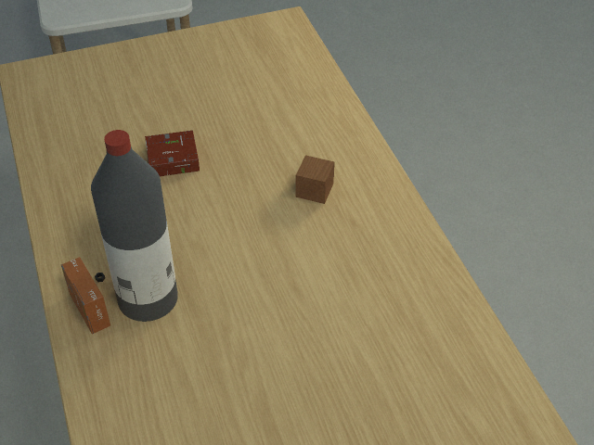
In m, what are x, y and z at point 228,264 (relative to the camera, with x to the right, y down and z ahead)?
(-0.104, 0.064, 1.327)

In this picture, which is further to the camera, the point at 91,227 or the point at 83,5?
the point at 83,5

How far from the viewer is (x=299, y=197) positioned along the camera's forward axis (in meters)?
1.425

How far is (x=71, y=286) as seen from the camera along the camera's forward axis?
1234 mm

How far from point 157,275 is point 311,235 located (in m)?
0.280

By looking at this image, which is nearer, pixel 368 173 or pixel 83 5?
pixel 368 173

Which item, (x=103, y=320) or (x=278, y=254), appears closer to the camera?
(x=103, y=320)

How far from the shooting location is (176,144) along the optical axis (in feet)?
4.829

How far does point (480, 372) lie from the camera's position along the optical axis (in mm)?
1197

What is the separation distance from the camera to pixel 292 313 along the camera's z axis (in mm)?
1264

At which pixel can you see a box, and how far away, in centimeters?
(85, 295), 119.9 centimeters

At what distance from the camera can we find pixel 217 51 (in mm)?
1698

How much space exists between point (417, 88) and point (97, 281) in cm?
195.2

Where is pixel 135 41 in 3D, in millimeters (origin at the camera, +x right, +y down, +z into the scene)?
(-318, -357, 1720)

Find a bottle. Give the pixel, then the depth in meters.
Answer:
(135, 231), 1.116 meters

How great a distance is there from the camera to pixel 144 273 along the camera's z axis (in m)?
1.178

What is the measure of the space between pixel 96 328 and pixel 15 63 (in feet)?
2.225

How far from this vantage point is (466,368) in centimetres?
120.1

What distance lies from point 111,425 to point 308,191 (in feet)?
1.604
